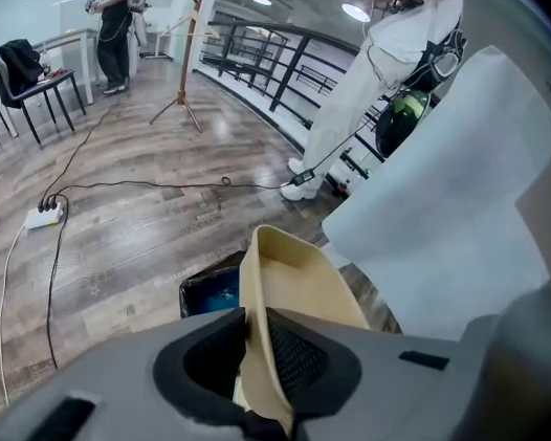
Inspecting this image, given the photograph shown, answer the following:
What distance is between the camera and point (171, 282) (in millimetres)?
441

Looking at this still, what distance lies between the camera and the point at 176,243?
0.520 metres

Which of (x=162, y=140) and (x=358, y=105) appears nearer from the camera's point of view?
(x=358, y=105)

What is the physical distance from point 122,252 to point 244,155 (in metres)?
0.881

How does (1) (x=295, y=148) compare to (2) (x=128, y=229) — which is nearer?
(2) (x=128, y=229)

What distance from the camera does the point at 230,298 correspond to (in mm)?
390

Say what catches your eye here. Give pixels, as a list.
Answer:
- container (298, 285)
- trash bin (211, 287)

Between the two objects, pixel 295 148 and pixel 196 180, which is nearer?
pixel 196 180

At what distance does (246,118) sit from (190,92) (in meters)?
0.771

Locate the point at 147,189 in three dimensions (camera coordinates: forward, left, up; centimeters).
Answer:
(57.2, 56.8, 15.3)

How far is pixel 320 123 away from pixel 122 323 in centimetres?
109.4

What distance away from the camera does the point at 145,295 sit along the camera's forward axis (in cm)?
37.4

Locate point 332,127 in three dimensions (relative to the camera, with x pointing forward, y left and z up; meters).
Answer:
(0.655, -0.262, 0.417)

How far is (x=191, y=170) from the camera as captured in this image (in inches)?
29.18

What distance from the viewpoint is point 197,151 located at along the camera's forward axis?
0.839 meters

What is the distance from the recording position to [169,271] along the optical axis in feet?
1.493

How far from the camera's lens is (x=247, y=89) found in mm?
1734

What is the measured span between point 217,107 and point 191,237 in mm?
1399
